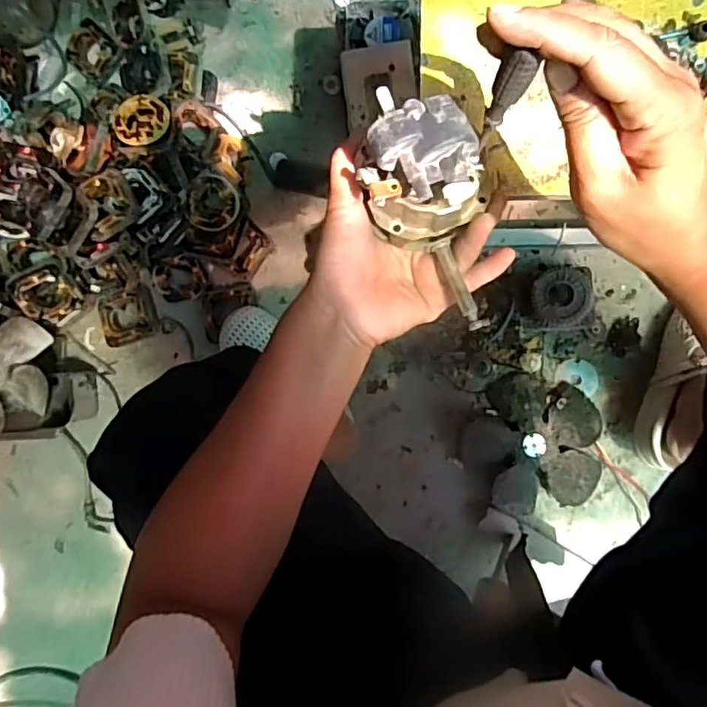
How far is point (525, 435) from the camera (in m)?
0.81
